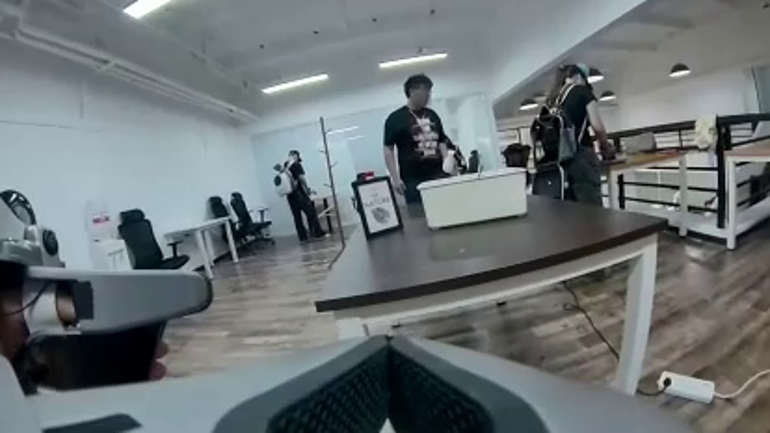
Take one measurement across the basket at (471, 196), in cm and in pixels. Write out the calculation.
Physical span: about 34.0 cm
Edges: (423, 205), (528, 189)
Apparent span = sqrt((528 - 423)^2 + (205 - 189)^2) = 106 px
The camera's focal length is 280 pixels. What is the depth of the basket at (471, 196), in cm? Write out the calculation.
Distance from the camera = focal length * physical span / apparent span = 280 * 34.0 / 106 = 89.8 cm
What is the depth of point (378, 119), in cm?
562.0
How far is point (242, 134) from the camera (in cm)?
584.0
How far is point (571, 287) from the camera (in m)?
1.740
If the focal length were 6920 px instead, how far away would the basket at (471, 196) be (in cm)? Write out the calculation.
Distance from the camera = focal length * physical span / apparent span = 6920 * 34.0 / 106 = 2219.6 cm
